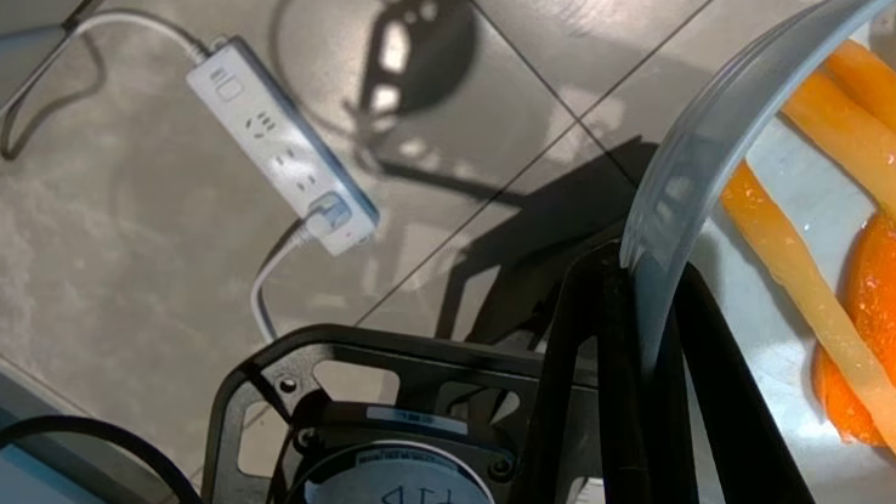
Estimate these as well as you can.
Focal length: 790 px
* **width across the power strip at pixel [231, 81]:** 6.2 cm.
